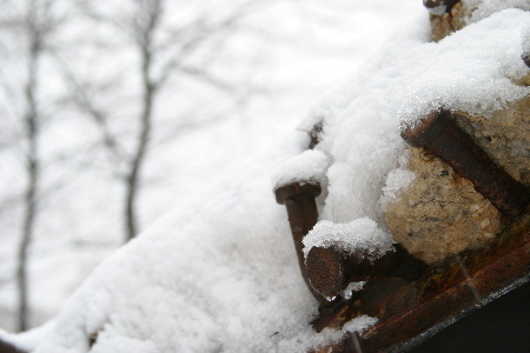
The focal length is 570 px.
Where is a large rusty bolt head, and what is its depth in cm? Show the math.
Position in the image: (325, 271)
Edges: (318, 247), (333, 295)
Size in pixels = √((333 - 318)² + (295 - 247)²) = 50 px
Physical size ≈ 2.4 cm
Depth = focal length · physical size / size in pixels = 570 · 2.4 / 50 = 27.4 cm
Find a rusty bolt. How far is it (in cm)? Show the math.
Position in the image: (357, 267)
Edges: (306, 271), (424, 264)
Size in pixels = √((424 - 306)² + (271 - 264)²) = 118 px
Physical size ≈ 5.6 cm
Depth = focal length · physical size / size in pixels = 570 · 5.6 / 118 = 27.1 cm
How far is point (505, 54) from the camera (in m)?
0.262
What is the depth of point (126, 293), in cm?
38.1
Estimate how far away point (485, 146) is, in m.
0.263
